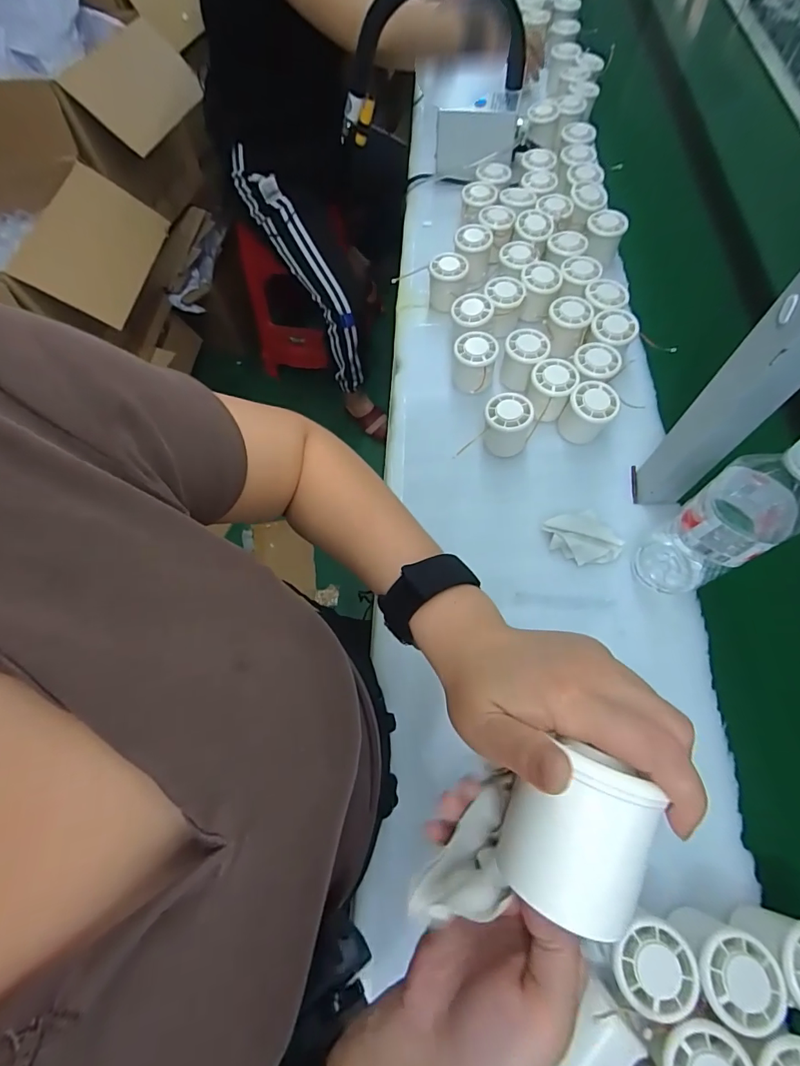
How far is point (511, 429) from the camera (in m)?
0.51
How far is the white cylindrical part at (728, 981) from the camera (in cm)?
32.8
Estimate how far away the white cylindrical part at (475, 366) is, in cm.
58.2
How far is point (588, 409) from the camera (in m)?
0.52
